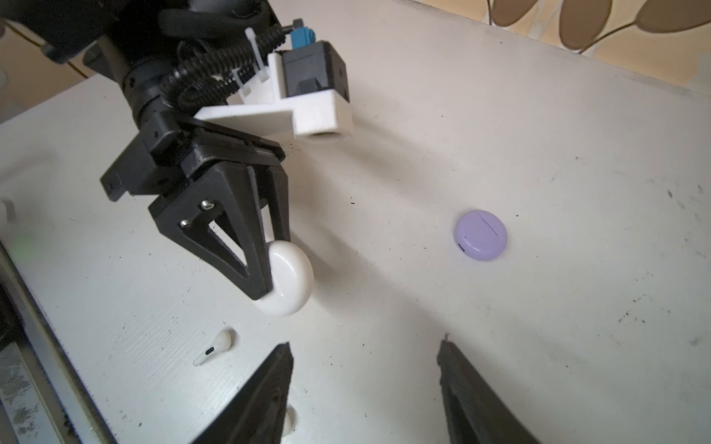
Question: How far does the camera sit from the spot at (382,64)? Reply in plain English.
Answer: From the viewpoint of this photo, the spot at (382,64) is 416 mm away.

Question: How far does the camera sit from the spot at (449,303)? Reply in plain English.
Answer: From the viewpoint of this photo, the spot at (449,303) is 232 mm away.

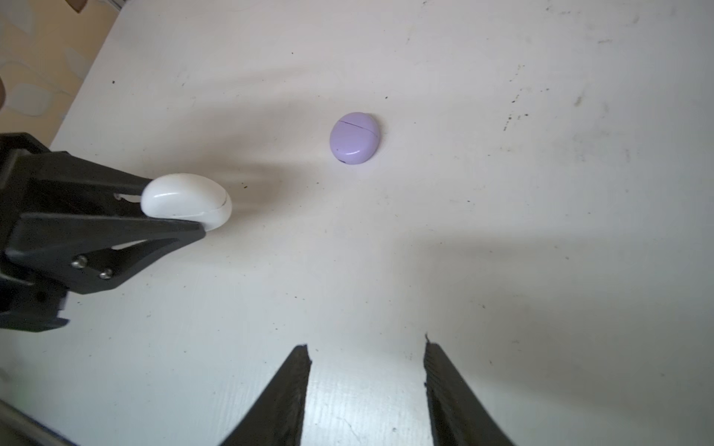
Question: How far does the camera sit from the spot at (621,207)? Reply in plain English.
Answer: From the viewpoint of this photo, the spot at (621,207) is 173 mm away.

Question: How far does the camera sit from the spot at (569,289)? Reply in plain English.
Answer: From the viewpoint of this photo, the spot at (569,289) is 168 mm away.

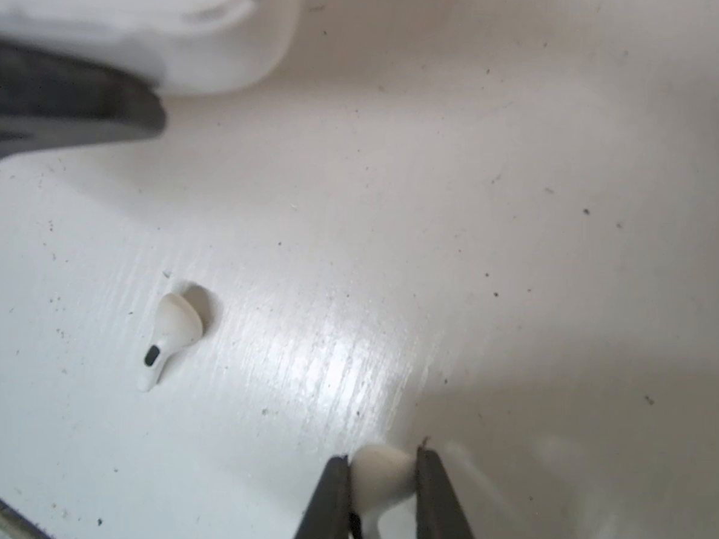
Question: How far does the camera sit from the spot at (298,335)? Reply in plain English.
Answer: From the viewpoint of this photo, the spot at (298,335) is 124 mm away.

Question: How far does the camera sit from the spot at (62,332)? Reply in plain English.
Answer: From the viewpoint of this photo, the spot at (62,332) is 149 mm away.

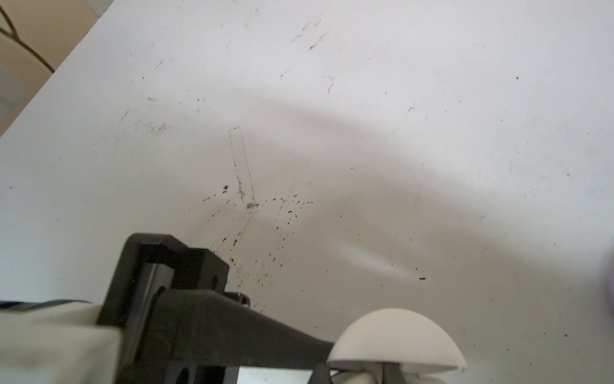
Question: How far does the camera sit from the spot at (57,199)? Reply in plain English.
Answer: From the viewpoint of this photo, the spot at (57,199) is 340 mm away.

Question: How far does the camera sit from the spot at (12,160)? Reply in plain English.
Answer: From the viewpoint of this photo, the spot at (12,160) is 388 mm away.

